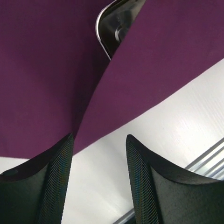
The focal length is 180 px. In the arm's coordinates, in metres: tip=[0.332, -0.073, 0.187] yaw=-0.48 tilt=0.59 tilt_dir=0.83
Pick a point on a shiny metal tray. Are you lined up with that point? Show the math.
Shiny metal tray: pixel (111, 28)
Going straight down, the gripper lands at: (83, 96)
Offset right in the picture ≈ 0.041 m
Offset up in the picture ≈ 0.105 m
Picture right, in the arm's axes = (cos(yaw), sin(yaw)) = (cos(-0.48), sin(-0.48)) = (0.887, -0.462)
Picture up, in the arm's axes = (-sin(yaw), cos(yaw)) = (0.462, 0.887)
Move = offset right · picture right + offset up · picture up = 0.041 · (0.887, -0.462) + 0.105 · (0.462, 0.887) = (0.085, 0.074) m
Goal = tip + move = (0.332, -0.073) + (0.085, 0.074) = (0.417, 0.001) m
Length of the move = √(0.085² + 0.074²) = 0.113 m
Lined up (within 0.02 m)? 0.113 ≥ 0.02, so no
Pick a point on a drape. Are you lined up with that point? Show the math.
Drape: pixel (18, 70)
Going straight down, the gripper lands at: (83, 96)
Offset right in the picture ≈ -0.099 m
Offset up in the picture ≈ 0.044 m
Picture right, in the arm's axes = (cos(yaw), sin(yaw)) = (cos(-0.48), sin(-0.48)) = (0.887, -0.462)
Picture up, in the arm's axes = (-sin(yaw), cos(yaw)) = (0.462, 0.887)
Move = offset right · picture right + offset up · picture up = -0.099 · (0.887, -0.462) + 0.044 · (0.462, 0.887) = (-0.067, 0.085) m
Goal = tip + move = (0.332, -0.073) + (-0.067, 0.085) = (0.265, 0.012) m
Length of the move = √((-0.067)² + 0.085²) = 0.108 m
Lined up (within 0.02 m)? 0.108 ≥ 0.02, so no
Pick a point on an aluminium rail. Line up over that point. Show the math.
Aluminium rail: pixel (223, 149)
Going straight down, the gripper lands at: (83, 96)
Offset right in the picture ≈ 0.318 m
Offset up in the picture ≈ -0.135 m
Picture right, in the arm's axes = (cos(yaw), sin(yaw)) = (cos(-0.48), sin(-0.48)) = (0.887, -0.462)
Picture up, in the arm's axes = (-sin(yaw), cos(yaw)) = (0.462, 0.887)
Move = offset right · picture right + offset up · picture up = 0.318 · (0.887, -0.462) + (-0.135) · (0.462, 0.887) = (0.220, -0.267) m
Goal = tip + move = (0.332, -0.073) + (0.220, -0.267) = (0.552, -0.340) m
Length of the move = √(0.220² + (-0.267)²) = 0.346 m
Lined up before moving (within 0.02 m)? 0.346 ≥ 0.02, so no
